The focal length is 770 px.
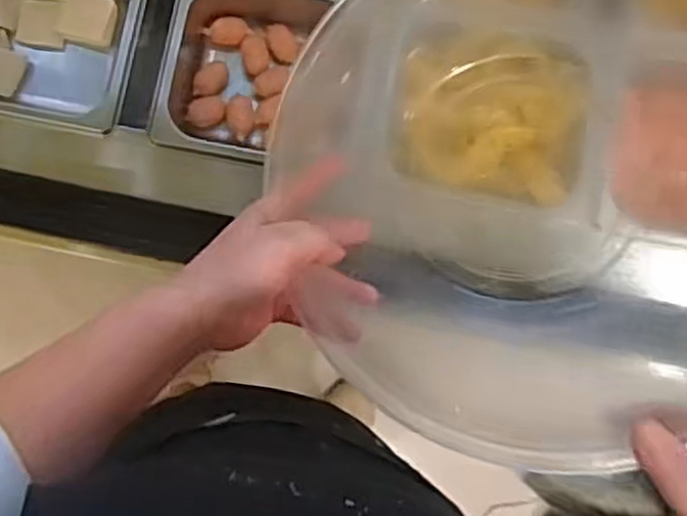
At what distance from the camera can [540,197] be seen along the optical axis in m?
0.626

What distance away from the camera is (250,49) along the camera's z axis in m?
0.670

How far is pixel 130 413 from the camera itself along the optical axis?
0.408 meters

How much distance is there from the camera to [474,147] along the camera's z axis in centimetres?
63.4

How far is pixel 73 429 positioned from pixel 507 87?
0.422 meters

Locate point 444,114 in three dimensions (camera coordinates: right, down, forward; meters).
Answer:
(0.078, -0.117, 0.634)

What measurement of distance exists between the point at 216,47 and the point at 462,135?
0.751 ft

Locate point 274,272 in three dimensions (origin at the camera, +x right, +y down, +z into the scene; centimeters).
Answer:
(-3.9, 0.7, 42.3)

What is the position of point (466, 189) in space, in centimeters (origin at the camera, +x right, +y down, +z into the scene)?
(9.2, -5.6, 62.6)

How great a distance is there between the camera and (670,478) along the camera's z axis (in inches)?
16.92

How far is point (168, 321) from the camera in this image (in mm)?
405

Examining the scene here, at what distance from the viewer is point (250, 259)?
1.379ft

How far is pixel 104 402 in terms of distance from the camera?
39.4 cm

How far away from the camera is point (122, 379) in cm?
39.7
